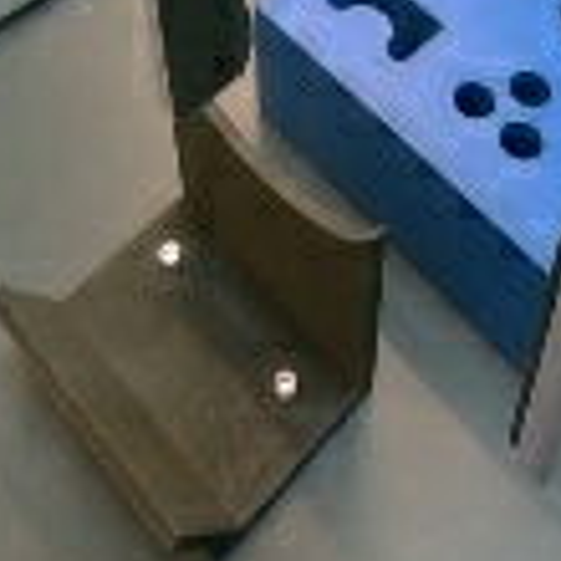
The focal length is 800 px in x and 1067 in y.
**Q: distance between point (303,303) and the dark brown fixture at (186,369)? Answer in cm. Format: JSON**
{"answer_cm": 5.4}

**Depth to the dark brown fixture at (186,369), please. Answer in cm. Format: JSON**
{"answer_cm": 33.9}

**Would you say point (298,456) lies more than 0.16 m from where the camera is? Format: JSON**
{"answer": true}

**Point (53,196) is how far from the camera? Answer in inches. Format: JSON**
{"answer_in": 15.8}

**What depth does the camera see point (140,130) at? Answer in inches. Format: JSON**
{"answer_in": 16.7}

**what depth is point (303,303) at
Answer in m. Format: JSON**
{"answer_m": 0.340}

